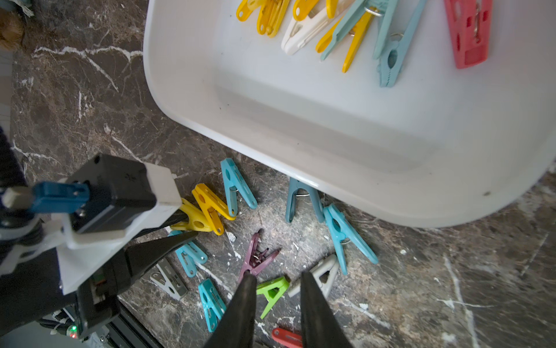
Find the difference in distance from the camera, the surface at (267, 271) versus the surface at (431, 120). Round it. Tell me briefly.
It's 6 centimetres farther away.

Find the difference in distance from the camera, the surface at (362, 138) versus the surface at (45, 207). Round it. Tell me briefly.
It's 6 centimetres farther away.

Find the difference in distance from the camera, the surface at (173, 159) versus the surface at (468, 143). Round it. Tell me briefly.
It's 11 centimetres farther away.

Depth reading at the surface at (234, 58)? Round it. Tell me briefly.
Around 19 centimetres.

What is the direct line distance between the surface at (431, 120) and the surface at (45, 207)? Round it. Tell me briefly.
24 centimetres or so.

